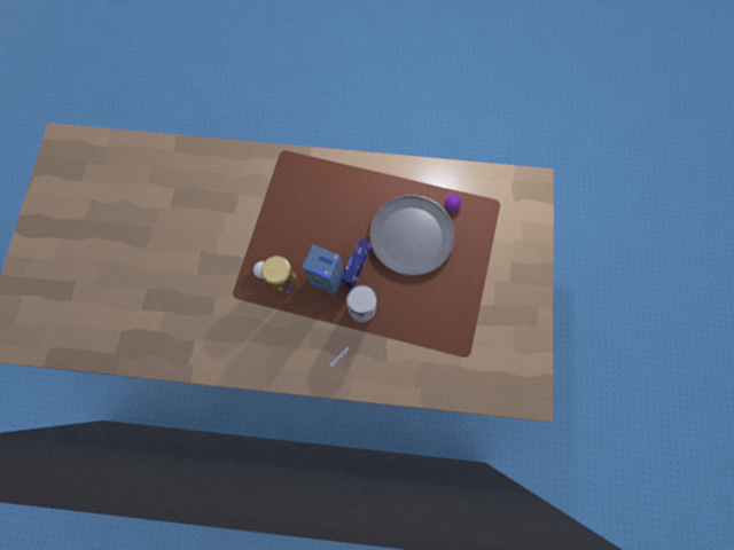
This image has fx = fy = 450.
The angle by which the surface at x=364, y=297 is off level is 0°.
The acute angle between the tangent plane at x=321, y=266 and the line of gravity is 89°.
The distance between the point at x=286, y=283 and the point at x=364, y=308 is 19.5 cm.
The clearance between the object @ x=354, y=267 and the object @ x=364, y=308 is 2.1 cm.
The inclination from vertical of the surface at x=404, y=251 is 90°.
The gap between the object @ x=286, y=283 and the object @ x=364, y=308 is 14.2 cm.
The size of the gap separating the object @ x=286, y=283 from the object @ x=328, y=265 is 3.6 cm.
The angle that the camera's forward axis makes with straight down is 14°.
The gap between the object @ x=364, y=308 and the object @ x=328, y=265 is 4.3 cm.
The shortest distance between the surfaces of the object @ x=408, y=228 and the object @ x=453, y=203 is 1.0 cm.
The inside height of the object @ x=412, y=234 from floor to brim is 2.0 cm.
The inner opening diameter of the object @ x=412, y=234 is 21.2 cm.
